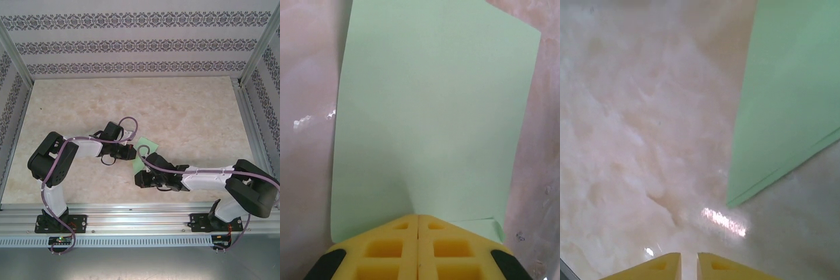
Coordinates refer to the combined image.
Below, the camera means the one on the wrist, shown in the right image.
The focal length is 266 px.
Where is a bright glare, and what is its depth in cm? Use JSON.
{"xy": [725, 221], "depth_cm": 11.4}
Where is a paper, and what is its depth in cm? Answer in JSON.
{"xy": [823, 74], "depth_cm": 8.9}
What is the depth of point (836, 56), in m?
0.087
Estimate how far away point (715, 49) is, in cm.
11.4
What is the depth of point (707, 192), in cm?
11.9
